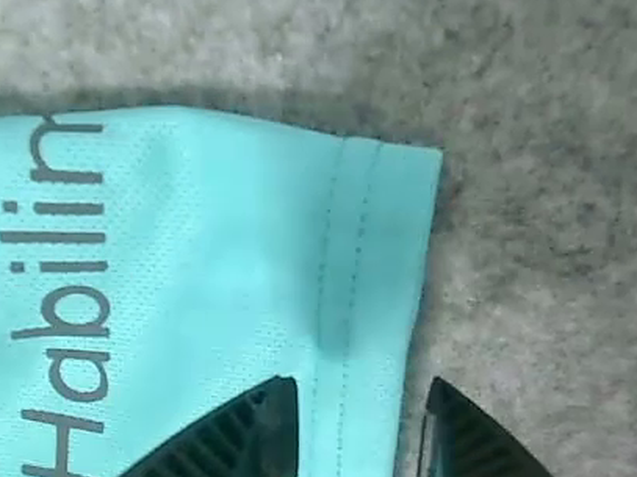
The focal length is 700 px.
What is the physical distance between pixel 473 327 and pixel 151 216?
6.8 centimetres

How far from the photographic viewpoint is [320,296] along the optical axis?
0.134m

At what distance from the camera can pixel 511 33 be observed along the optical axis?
0.126m

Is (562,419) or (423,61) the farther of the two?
(562,419)

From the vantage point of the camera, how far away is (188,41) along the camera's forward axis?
131 mm

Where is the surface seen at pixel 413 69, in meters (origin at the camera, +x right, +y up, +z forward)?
(0.017, 0.030, 0.129)

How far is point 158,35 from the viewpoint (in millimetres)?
131

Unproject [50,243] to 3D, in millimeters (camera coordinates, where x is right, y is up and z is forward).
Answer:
(-49, -1, 133)

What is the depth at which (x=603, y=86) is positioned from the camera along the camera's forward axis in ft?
0.419

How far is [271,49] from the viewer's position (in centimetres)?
13.0

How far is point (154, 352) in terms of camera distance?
141 millimetres

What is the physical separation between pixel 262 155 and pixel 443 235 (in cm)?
3.9

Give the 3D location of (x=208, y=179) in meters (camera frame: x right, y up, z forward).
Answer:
(-0.020, 0.011, 0.128)

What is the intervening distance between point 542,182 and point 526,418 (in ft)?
0.174

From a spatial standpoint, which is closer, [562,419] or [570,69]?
[570,69]

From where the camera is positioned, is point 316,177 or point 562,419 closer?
point 316,177

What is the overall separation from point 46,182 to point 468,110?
7.7 centimetres

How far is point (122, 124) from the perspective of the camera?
129 millimetres

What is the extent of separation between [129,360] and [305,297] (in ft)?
0.126

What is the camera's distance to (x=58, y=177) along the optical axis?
0.129 m
